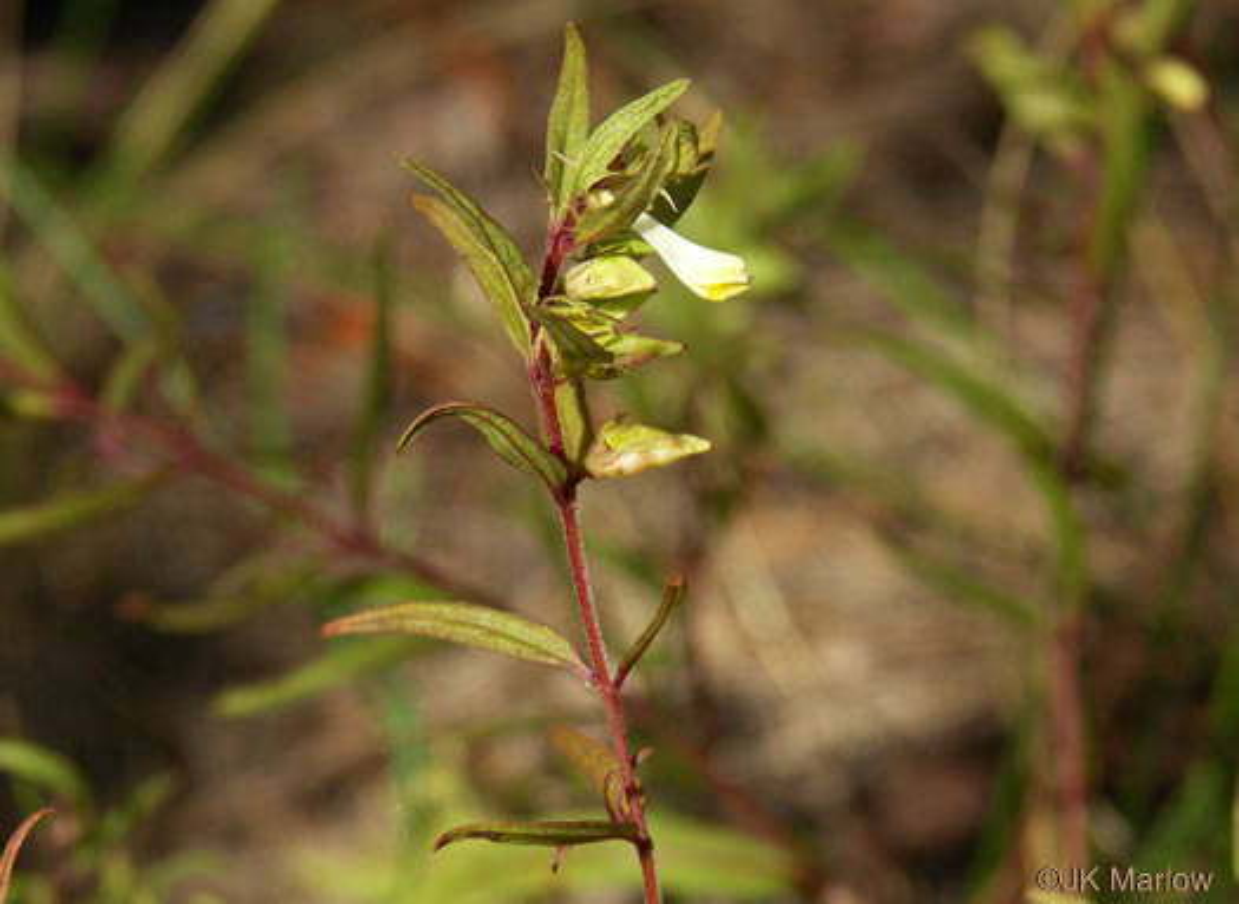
Input: what's the gap in depth from the white flower at (695, 263) to pixel (293, 584)
[m] Number only.
Output: 0.076
Input: Between the narrow lance-shaped leaf at (463, 631) and pixel (293, 584), what's the distance, in m? Number only.
Output: 0.077
Input: Please report the distance between the lens and pixel (586, 180). [m] Number only.
Output: 0.163
Input: Guess how far the narrow lance-shaped leaf at (463, 631) is from the lens. [m] Number only.
Output: 0.172
